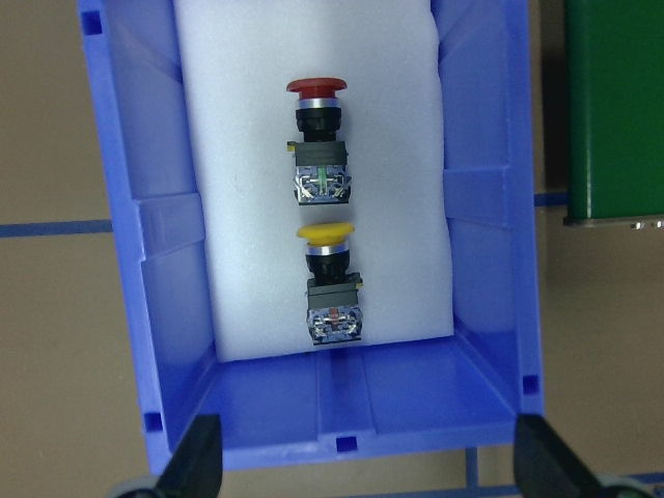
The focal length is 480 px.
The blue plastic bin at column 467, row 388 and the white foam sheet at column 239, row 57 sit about 25.4 cm from each other.
